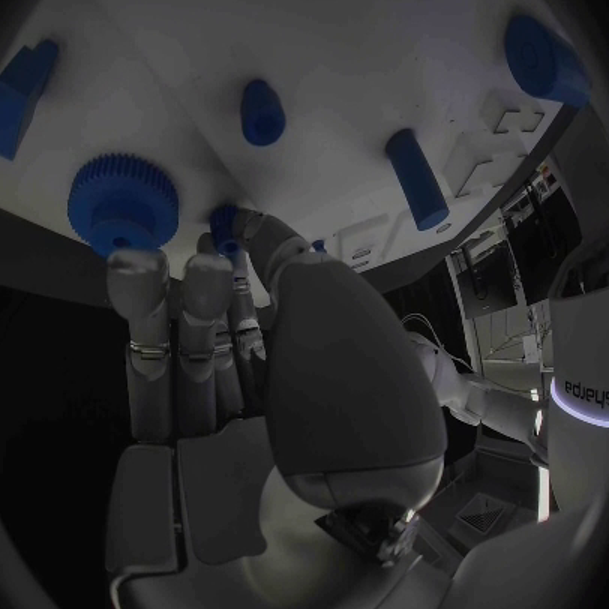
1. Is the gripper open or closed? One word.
Closed
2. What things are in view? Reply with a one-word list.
hand,gear,cylinder,table,robot
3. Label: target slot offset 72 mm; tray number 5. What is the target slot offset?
The target slot offset is 72 mm.
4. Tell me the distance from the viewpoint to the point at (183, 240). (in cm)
Maybe 12.4 centimetres.
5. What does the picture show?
A grey robotic hand reaches toward a white surface with blue parts on it, with equipment in the dim background.
